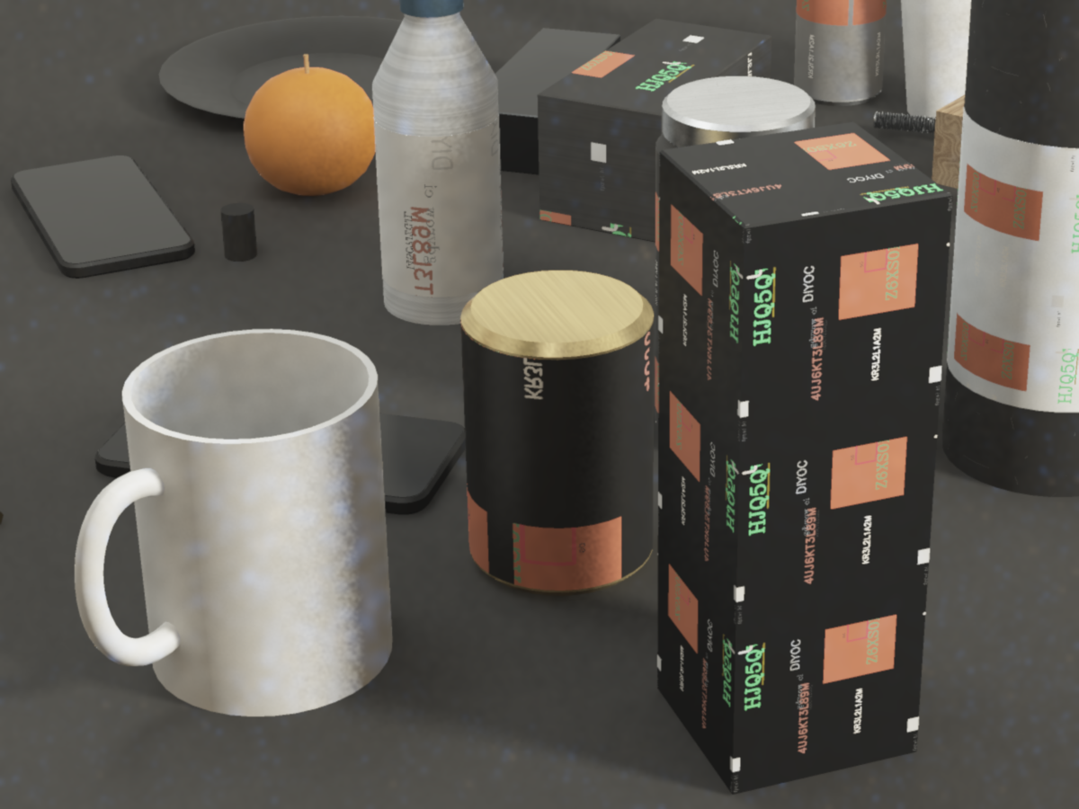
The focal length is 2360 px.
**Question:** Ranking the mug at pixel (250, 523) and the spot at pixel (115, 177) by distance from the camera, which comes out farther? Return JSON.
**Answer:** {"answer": "spot at pixel (115, 177)"}

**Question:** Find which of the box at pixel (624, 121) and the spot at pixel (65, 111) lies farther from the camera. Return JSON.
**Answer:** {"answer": "spot at pixel (65, 111)"}

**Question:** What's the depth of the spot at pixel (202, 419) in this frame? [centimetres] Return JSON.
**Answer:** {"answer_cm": 88.9}

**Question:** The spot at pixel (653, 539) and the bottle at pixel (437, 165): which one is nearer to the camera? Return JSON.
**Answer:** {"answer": "spot at pixel (653, 539)"}

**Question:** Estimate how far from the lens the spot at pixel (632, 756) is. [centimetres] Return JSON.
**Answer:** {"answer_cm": 82.8}

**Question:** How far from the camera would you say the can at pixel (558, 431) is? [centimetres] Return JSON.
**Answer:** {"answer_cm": 88.6}

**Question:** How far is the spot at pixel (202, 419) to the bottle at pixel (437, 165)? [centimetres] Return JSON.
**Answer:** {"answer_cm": 26.1}

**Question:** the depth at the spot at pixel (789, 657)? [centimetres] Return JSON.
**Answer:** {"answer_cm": 78.8}

